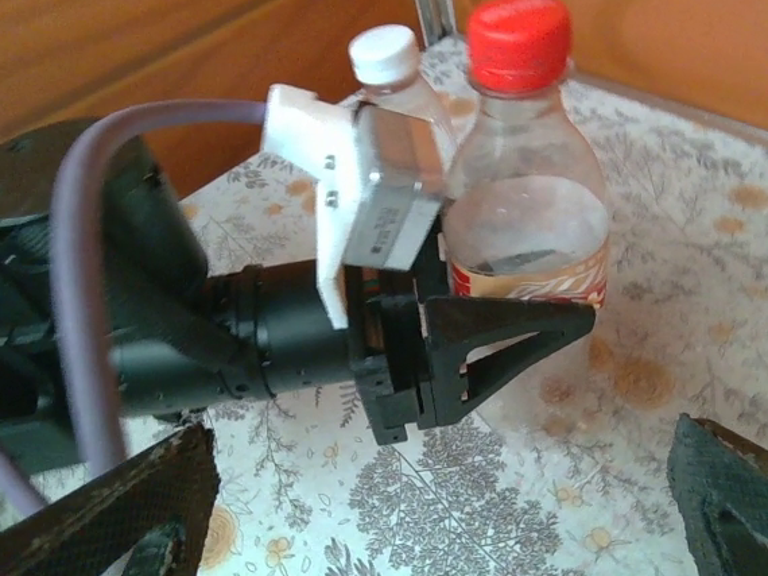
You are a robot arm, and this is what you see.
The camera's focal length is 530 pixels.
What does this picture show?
A black robot arm with a gripper and a small camera unit is reaching around a clear plastic bottle on a flower-patterned surface, with another bottle behind it.
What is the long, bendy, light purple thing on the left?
It is a cable attached to the robot arm.
Figure out whether the white-capped bottle @ (391, 73) lies left or right of the hand.
left
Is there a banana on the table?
No, there is no banana on the table.
